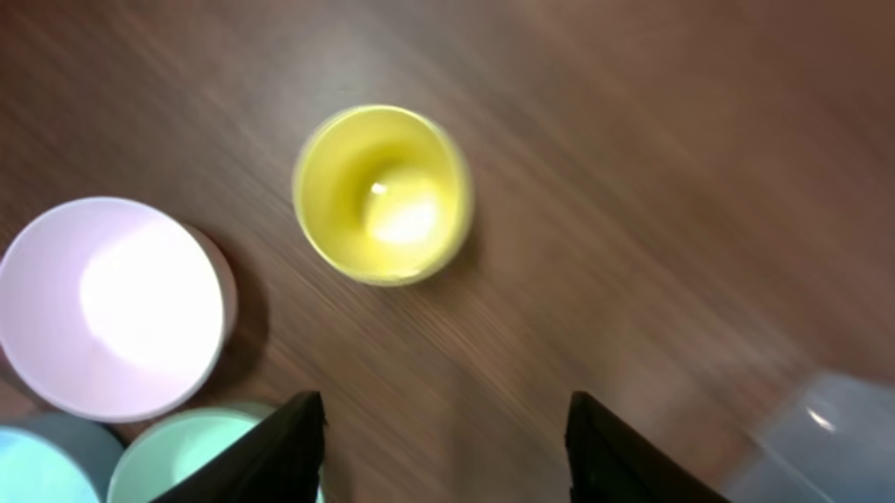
To get the yellow cup closer to the gripper, should someone slide it right or left in the camera image?
right
If I widen the canvas only on the side opposite where the yellow cup lies relative to the gripper, do I extend the left or right edge?
right
